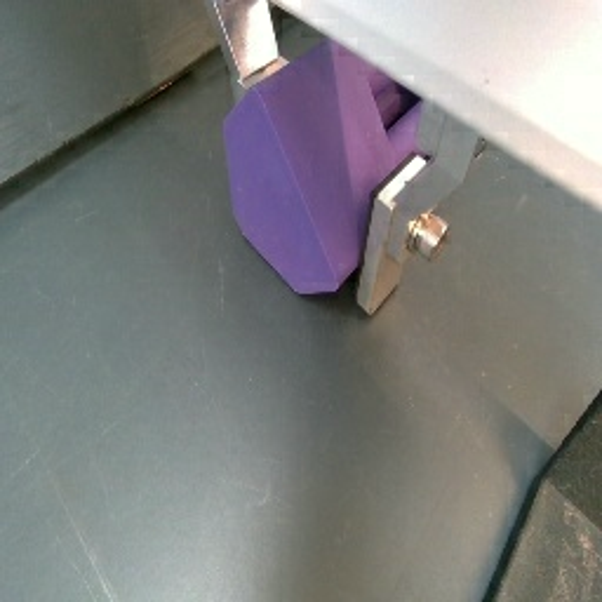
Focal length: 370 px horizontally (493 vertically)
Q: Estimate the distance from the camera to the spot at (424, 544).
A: roughly 105 millimetres
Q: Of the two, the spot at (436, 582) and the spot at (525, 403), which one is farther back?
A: the spot at (525, 403)
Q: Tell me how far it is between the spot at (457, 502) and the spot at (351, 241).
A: roughly 71 millimetres
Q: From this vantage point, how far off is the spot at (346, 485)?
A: roughly 112 millimetres
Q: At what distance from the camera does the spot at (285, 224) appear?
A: roughly 136 millimetres
